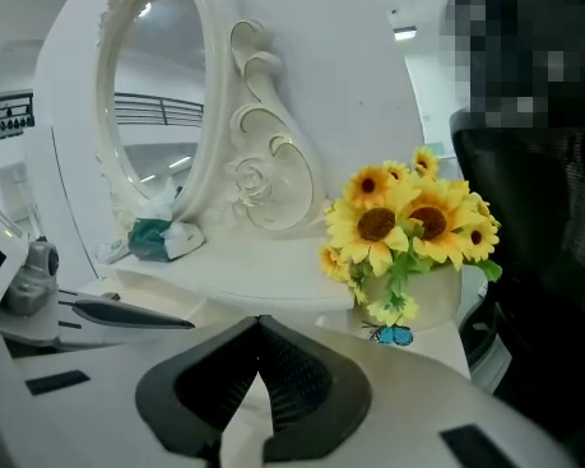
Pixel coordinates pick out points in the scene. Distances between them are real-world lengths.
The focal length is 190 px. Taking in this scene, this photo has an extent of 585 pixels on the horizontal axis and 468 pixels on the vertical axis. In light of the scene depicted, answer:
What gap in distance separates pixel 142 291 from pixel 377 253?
20.34 inches

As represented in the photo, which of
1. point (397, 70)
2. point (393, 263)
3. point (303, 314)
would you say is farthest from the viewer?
point (397, 70)

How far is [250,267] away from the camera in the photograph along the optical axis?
23.7cm

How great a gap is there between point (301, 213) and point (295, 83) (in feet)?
0.63

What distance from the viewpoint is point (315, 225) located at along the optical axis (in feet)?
0.88

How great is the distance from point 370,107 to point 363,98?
1.5cm

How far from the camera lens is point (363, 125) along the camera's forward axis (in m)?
0.24

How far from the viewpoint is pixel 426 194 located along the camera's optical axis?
0.535 feet

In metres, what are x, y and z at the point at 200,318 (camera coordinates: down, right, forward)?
(0.100, -0.103, 0.197)

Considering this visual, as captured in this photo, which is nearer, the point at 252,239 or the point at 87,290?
the point at 252,239

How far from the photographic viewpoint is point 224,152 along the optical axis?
0.870ft

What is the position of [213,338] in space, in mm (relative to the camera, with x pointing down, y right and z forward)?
(48, -34, 77)

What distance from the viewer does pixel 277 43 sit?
0.21 metres

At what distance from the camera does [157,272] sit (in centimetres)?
26.8

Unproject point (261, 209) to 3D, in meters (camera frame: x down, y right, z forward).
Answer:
(-0.036, -0.045, 0.281)

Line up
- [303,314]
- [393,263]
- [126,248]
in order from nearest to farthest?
1. [393,263]
2. [303,314]
3. [126,248]

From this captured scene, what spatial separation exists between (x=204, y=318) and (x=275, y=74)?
1.115 feet

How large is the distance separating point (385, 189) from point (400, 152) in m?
0.13

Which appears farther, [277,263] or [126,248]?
[126,248]

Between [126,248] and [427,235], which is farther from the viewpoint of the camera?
[126,248]

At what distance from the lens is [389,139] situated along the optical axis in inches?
9.17

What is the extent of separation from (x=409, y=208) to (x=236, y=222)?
25.1cm

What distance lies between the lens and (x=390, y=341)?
0.13m
